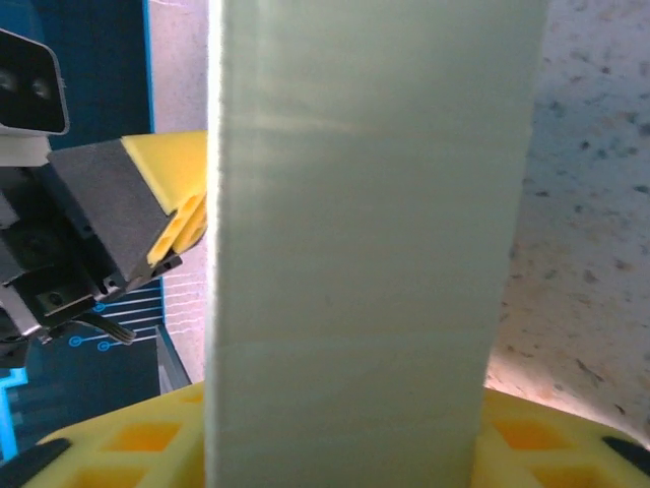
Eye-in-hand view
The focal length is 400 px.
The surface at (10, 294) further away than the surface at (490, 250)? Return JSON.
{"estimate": true}

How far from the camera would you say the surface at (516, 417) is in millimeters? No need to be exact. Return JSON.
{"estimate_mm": 70}

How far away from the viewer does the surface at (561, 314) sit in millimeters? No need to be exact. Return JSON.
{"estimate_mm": 97}

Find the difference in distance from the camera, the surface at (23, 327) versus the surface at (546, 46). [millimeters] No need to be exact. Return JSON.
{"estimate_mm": 60}

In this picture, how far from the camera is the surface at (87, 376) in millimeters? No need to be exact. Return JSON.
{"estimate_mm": 662}

